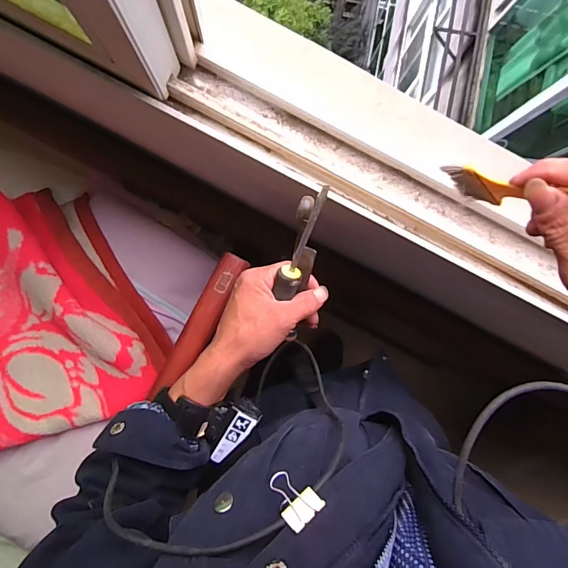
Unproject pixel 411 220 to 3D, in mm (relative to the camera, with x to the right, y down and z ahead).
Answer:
(135, -68, 433)

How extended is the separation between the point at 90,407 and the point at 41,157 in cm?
48.0

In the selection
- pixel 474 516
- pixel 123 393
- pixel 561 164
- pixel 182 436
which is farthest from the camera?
pixel 123 393

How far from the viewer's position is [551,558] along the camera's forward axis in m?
0.248

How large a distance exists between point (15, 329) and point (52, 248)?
160 millimetres

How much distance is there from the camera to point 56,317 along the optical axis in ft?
2.257

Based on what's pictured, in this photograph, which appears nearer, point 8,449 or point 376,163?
point 376,163

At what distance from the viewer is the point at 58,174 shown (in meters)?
0.773

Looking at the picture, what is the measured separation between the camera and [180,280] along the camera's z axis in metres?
0.766

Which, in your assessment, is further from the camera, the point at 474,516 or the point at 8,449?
the point at 8,449

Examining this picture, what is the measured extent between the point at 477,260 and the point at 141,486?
0.400m

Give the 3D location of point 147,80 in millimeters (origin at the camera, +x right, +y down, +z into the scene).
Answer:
(-125, -186, 368)

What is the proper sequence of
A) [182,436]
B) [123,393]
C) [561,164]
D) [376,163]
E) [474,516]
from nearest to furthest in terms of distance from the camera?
[561,164] → [474,516] → [182,436] → [376,163] → [123,393]

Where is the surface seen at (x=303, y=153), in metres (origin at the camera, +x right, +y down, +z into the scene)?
(0.019, -0.130, 0.406)

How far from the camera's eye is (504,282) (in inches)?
16.85

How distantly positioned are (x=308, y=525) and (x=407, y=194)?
32.9cm

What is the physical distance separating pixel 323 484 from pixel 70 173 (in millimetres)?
749

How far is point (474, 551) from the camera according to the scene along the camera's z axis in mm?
239

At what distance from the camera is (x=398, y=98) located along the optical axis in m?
0.462

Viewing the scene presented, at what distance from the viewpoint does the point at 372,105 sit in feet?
1.521

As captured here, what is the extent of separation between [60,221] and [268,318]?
1.869 ft

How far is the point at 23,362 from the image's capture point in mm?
701

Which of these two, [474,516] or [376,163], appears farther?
[376,163]
